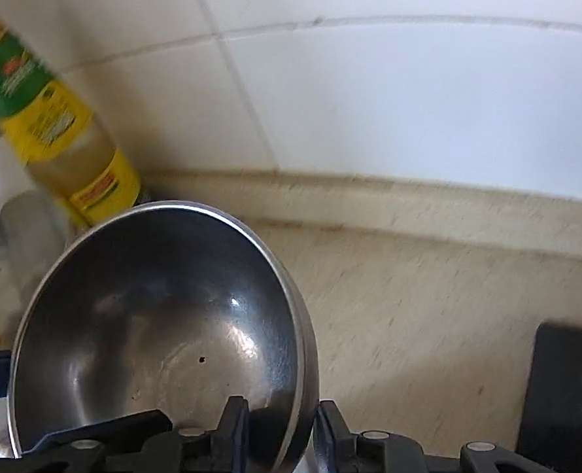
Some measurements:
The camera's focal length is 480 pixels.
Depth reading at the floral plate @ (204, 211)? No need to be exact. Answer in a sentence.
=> No floral plate in view, so I can't say.
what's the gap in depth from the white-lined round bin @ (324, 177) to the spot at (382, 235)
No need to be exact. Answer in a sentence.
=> I can't see the white-lined round bin here.
